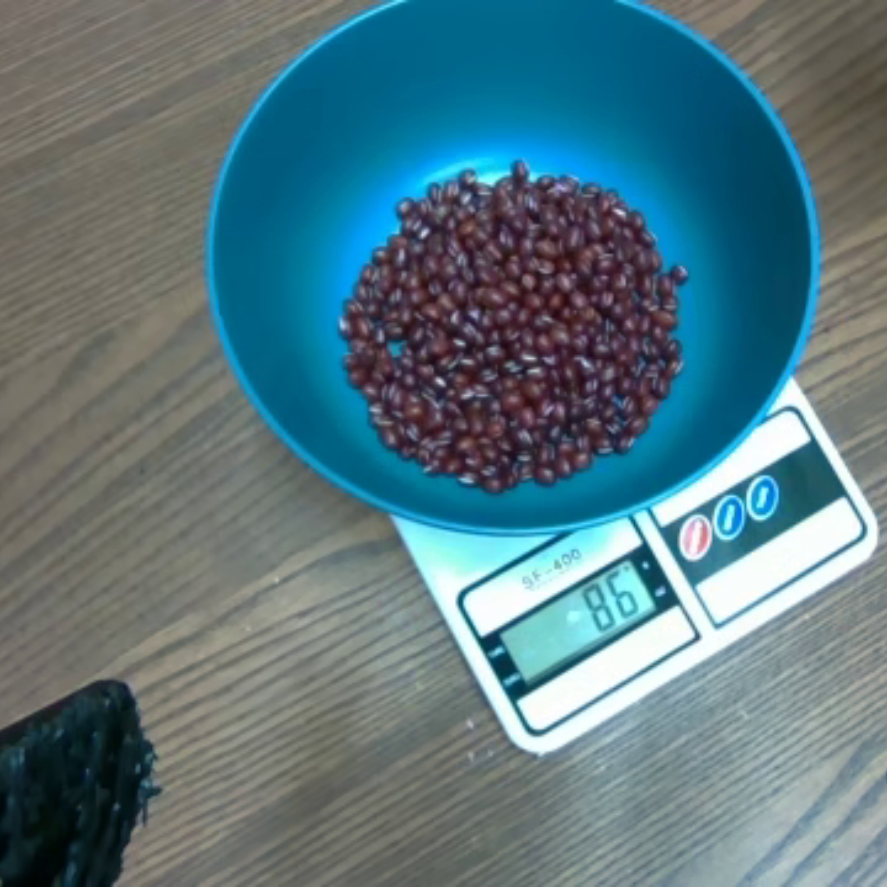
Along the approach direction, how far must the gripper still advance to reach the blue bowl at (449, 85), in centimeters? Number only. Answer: 22.2
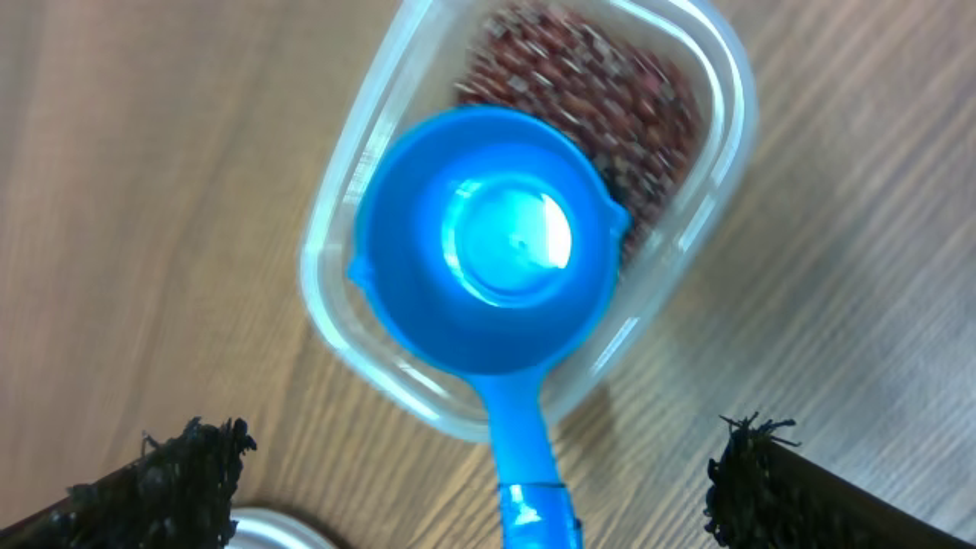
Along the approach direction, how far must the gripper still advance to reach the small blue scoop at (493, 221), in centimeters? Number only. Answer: 11.0
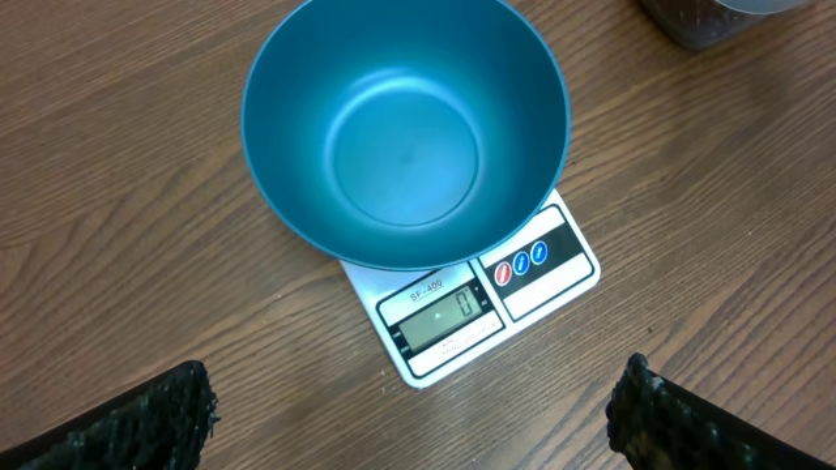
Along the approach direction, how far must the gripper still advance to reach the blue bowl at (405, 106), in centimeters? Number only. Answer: 23.1
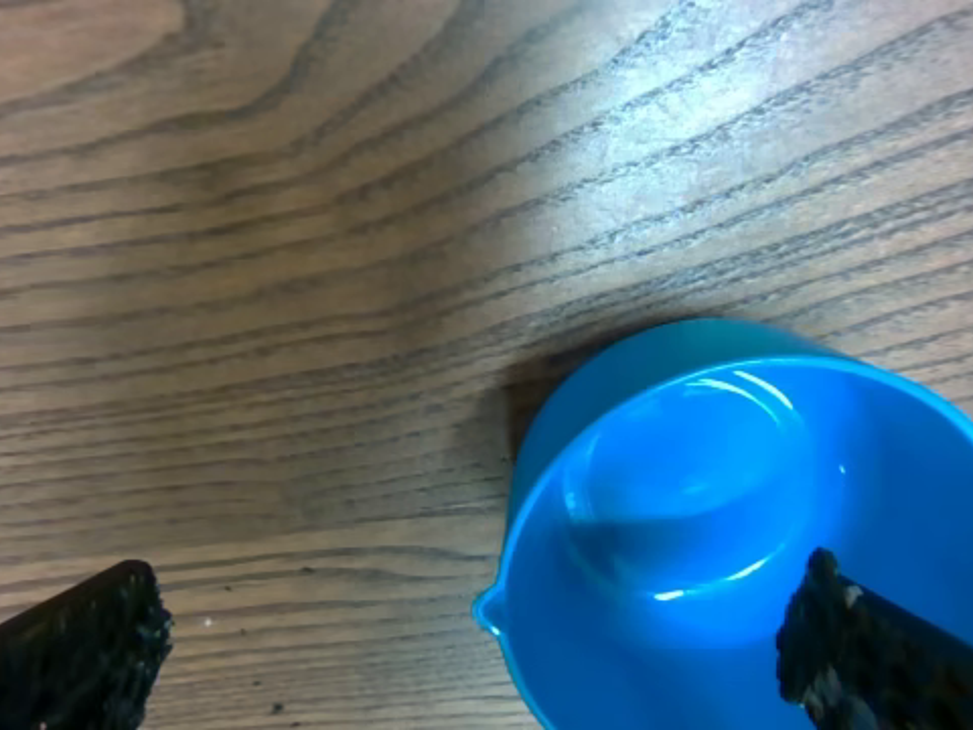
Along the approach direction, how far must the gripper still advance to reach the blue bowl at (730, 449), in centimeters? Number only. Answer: 5.5
